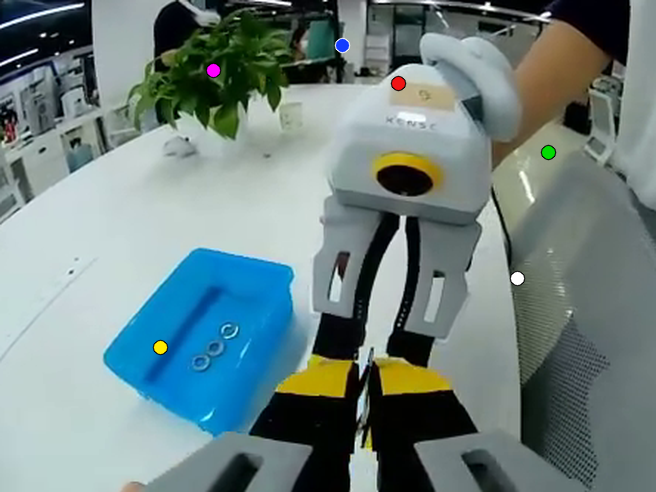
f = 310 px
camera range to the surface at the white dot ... 344 millimetres
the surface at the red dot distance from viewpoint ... 114 millimetres
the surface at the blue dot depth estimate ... 1630 millimetres
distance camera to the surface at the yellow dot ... 265 millimetres
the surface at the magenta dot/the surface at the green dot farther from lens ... the surface at the green dot
